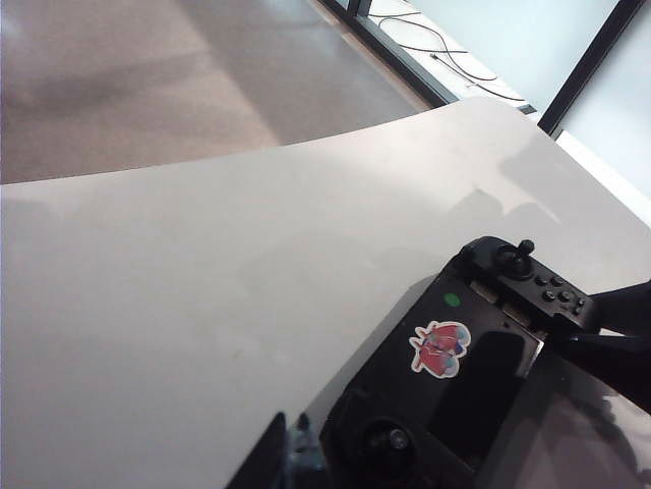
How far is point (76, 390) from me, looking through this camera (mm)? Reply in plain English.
The camera is separated from point (76, 390) by 249 mm.
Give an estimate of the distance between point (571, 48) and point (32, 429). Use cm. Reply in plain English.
Going straight from point (571, 48) to point (32, 429) covers 129.3 cm.
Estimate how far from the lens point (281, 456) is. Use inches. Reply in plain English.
The range from the camera to point (281, 456) is 3.4 in.
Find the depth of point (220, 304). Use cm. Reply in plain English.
Point (220, 304) is at a depth of 30.5 cm.
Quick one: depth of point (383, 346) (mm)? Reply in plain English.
From the lens, point (383, 346) is about 289 mm away.
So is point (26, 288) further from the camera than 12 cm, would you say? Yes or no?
yes
